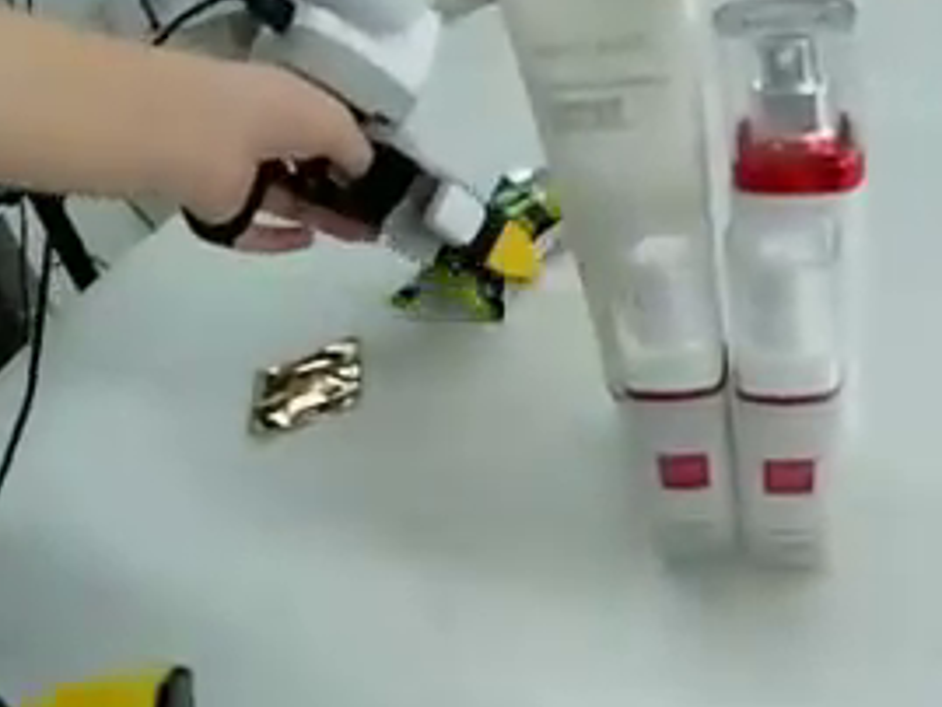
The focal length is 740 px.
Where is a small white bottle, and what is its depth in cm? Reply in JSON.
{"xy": [670, 302], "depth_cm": 18.2}
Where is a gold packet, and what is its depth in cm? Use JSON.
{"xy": [320, 383], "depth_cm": 36.8}
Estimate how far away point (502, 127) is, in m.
0.623
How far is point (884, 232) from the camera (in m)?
0.377
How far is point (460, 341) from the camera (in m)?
0.374
